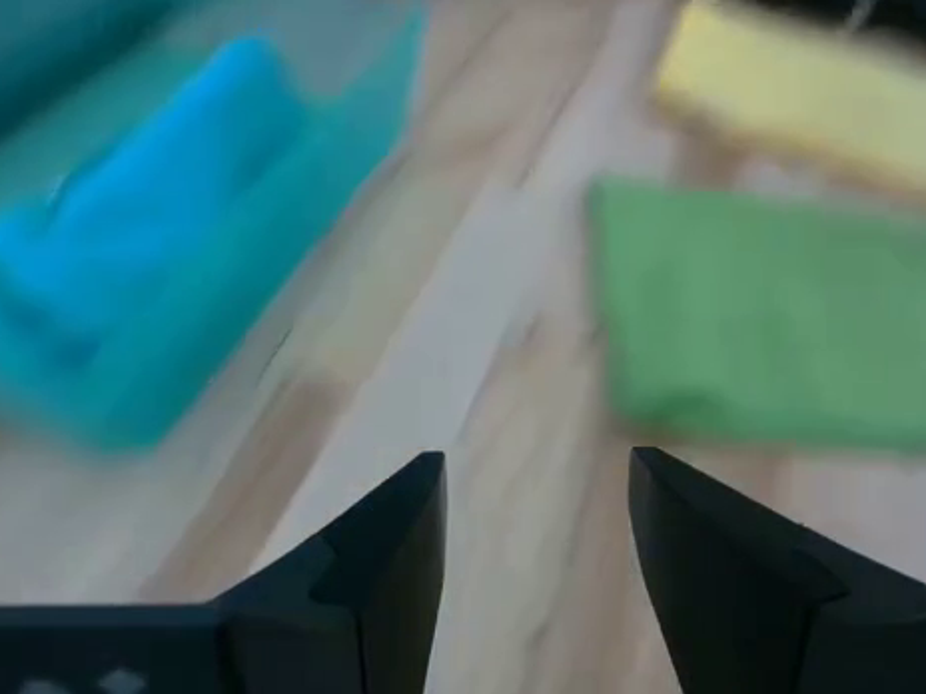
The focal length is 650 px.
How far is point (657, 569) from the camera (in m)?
0.092
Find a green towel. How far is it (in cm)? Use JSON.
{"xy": [821, 326], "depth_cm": 30.3}
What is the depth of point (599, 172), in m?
0.351
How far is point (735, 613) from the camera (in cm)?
7.1
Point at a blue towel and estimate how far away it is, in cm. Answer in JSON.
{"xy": [62, 266], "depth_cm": 19.7}
